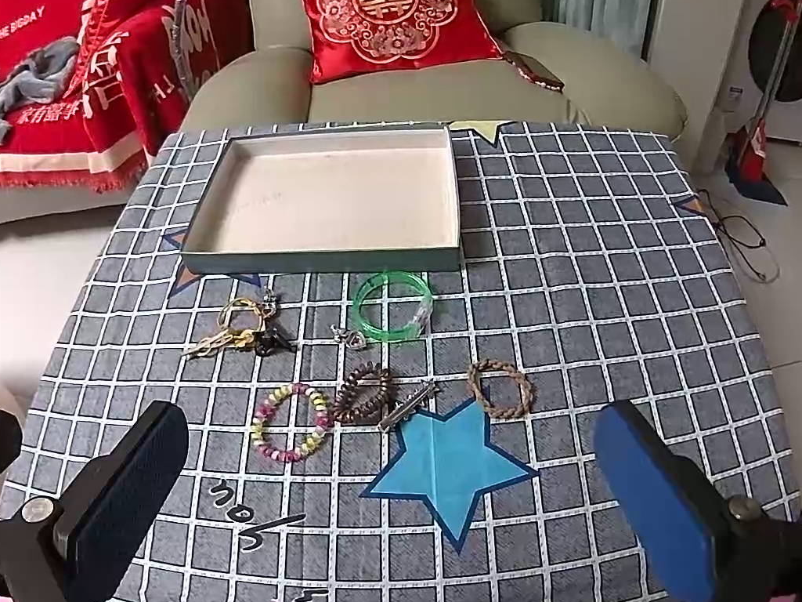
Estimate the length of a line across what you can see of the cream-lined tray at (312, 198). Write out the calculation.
Real span ~ 30.1 cm
Edges: (200, 201), (457, 198)
Apparent span = sqrt((457 - 200)**2 + (201 - 198)**2) = 257 px
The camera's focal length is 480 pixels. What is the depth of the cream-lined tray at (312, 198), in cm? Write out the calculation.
Distance from the camera = focal length * real span / apparent span = 480 * 30.1 / 257 = 56.2 cm
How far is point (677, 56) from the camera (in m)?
0.99
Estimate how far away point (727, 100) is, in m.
1.32
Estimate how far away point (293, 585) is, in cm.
29.6
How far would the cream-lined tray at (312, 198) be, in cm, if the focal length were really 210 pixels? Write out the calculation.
Distance from the camera = focal length * real span / apparent span = 210 * 30.1 / 257 = 24.6 cm
